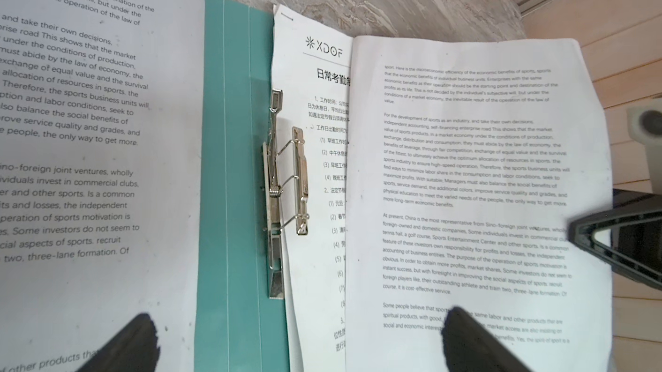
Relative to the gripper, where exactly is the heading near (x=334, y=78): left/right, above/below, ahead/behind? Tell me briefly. 1.3 inches to the right, 0.5 inches up and 8.6 inches forward in the gripper frame.
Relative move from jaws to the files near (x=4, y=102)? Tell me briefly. 5.5 inches to the left, 1.5 inches up and 3.3 inches forward in the hand's frame.
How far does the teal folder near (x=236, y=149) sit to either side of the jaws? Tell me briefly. Something like 1.6 inches to the left.
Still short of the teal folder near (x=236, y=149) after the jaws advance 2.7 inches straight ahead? yes
